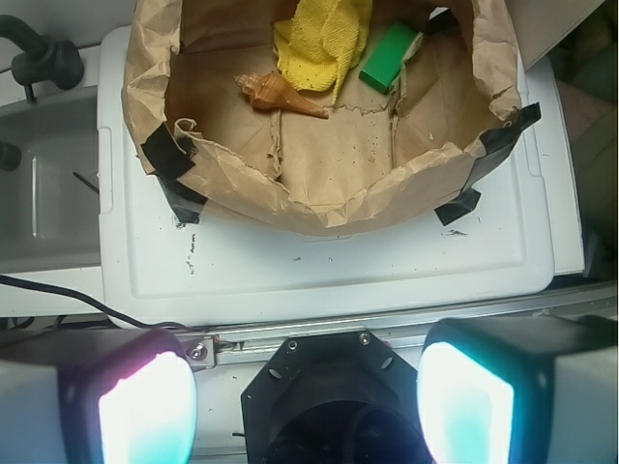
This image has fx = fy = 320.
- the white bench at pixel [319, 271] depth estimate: 28 centimetres
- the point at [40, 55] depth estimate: 27 centimetres
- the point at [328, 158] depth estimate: 29 centimetres
